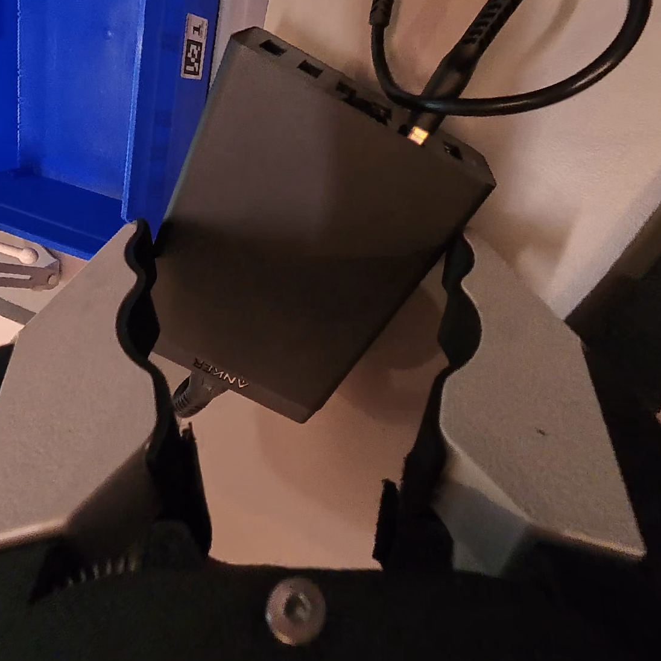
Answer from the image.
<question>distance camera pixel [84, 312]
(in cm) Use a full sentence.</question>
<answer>The depth of pixel [84, 312] is 9.3 cm.</answer>
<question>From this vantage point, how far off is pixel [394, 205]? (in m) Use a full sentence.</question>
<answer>From the viewpoint of this photo, pixel [394, 205] is 0.116 m away.</answer>
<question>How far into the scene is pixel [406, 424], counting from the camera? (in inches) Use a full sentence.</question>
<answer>Seen from the camera, pixel [406, 424] lies at a depth of 7.3 in.</answer>
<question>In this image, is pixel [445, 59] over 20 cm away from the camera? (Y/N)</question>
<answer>N</answer>
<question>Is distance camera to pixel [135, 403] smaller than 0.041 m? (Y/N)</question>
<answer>N</answer>
